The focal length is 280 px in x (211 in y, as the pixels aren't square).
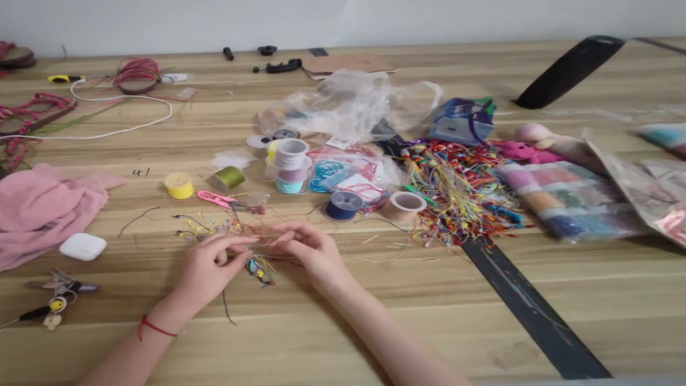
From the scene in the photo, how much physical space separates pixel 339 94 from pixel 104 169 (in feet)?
1.61

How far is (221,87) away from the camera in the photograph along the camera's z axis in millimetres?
728

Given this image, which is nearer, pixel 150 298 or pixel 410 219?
pixel 150 298

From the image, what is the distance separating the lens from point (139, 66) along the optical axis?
0.67m

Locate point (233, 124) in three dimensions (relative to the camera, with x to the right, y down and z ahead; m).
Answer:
(-0.242, -0.212, 0.616)

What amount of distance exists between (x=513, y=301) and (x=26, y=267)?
66.5 centimetres

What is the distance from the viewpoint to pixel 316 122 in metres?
0.58

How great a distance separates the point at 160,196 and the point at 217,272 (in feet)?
0.76

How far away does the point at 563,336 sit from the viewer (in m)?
0.45

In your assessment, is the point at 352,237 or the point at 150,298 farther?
the point at 352,237

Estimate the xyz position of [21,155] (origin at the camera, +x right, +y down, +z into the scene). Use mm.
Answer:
(-629, -108, 381)

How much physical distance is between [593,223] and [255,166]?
0.51 metres

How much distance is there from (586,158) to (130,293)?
84.5 cm

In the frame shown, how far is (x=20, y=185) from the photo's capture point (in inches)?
10.53

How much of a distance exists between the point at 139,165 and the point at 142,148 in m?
0.07

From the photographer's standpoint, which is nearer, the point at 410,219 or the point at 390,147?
the point at 410,219

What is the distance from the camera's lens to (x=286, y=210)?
464 mm

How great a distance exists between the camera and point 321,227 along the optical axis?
461 mm

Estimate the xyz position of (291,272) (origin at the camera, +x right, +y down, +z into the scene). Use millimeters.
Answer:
(-66, 144, 382)

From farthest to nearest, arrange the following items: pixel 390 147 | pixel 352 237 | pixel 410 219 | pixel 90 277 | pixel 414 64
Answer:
pixel 414 64 → pixel 390 147 → pixel 410 219 → pixel 352 237 → pixel 90 277

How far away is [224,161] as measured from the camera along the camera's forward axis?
51.3 centimetres

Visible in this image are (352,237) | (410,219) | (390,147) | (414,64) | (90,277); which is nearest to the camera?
(90,277)

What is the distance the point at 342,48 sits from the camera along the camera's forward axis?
1.04m
